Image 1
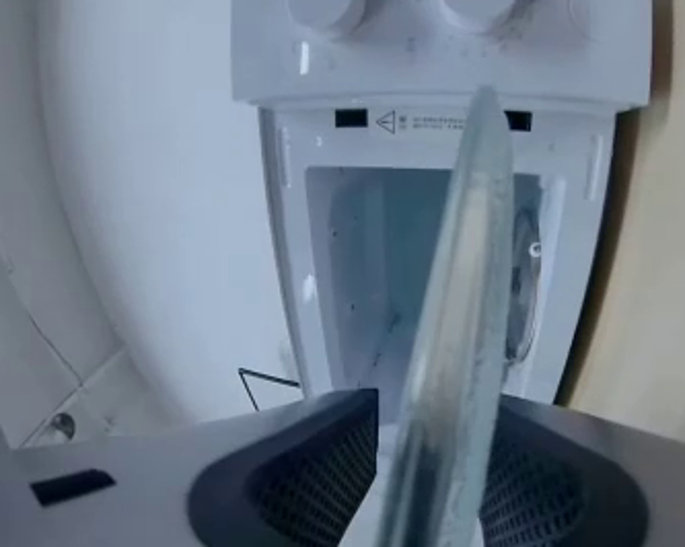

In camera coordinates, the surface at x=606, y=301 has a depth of 18 centimetres.
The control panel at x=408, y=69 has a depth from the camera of 14 centimetres.
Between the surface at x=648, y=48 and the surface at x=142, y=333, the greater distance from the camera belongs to the surface at x=142, y=333.
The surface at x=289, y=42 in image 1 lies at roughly 15 centimetres from the camera.
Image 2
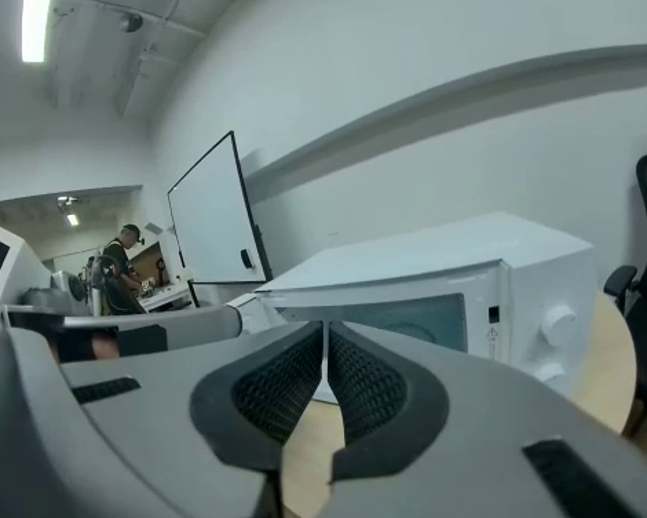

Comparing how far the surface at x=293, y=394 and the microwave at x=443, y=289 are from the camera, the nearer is the surface at x=293, y=394.
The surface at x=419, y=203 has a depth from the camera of 86 centimetres.
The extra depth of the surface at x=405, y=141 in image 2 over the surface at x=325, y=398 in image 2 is 44 centimetres.
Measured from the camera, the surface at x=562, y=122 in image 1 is 14 centimetres away.
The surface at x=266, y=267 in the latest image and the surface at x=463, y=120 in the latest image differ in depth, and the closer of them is the surface at x=463, y=120 in the latest image.
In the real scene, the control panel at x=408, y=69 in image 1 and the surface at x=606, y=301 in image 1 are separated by 21 centimetres, point to point.
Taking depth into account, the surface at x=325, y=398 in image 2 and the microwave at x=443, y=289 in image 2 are 29 centimetres apart.
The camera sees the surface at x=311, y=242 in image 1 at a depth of 24 centimetres.
